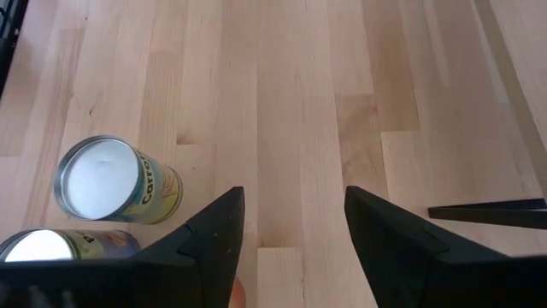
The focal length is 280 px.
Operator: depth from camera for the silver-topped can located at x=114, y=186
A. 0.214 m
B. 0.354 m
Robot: A
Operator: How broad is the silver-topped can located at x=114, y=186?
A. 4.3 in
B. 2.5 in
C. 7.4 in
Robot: B
